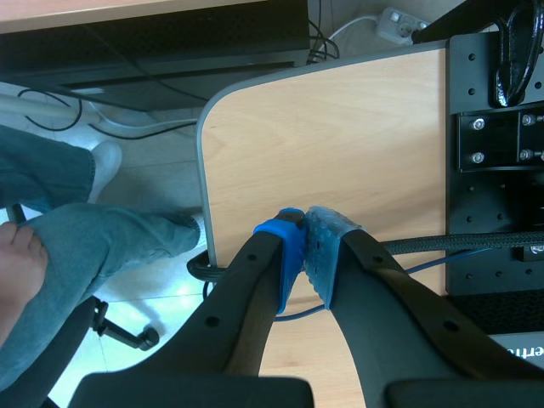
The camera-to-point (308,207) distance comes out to 32.9 centimeters.
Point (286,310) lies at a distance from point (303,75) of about 23.5 centimeters.
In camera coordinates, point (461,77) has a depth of 29.8 centimeters.
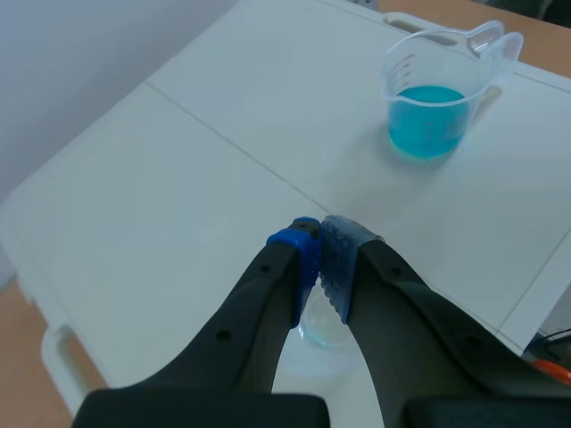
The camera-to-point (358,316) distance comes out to 10.7 centimeters.
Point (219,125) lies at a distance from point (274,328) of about 38.5 centimeters.
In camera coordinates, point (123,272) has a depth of 36.7 centimeters.
